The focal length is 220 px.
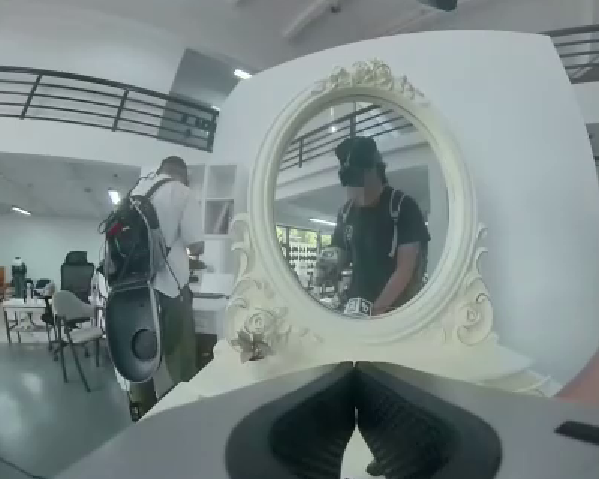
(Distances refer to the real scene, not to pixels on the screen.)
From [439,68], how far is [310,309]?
1237mm

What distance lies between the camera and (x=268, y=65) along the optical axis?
4148 mm

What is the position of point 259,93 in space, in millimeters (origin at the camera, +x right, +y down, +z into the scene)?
(-520, -1725, 2498)

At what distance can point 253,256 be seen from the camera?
0.510 meters

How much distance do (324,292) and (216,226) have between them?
161.9 centimetres

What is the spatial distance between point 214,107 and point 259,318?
4.516m

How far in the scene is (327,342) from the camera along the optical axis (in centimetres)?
47.8

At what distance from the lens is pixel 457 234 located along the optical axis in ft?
1.545

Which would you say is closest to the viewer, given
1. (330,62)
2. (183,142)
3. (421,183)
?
(421,183)

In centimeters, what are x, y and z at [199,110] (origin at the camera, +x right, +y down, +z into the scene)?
(-182.4, -228.2, 373.4)

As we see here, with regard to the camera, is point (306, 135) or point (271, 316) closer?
point (271, 316)

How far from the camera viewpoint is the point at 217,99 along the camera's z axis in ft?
12.869

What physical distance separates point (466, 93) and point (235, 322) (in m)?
1.208

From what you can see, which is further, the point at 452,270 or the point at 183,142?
the point at 183,142

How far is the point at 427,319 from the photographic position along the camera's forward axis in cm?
44.7

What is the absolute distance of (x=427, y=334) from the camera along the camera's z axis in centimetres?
44.7

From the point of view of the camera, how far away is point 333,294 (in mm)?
524
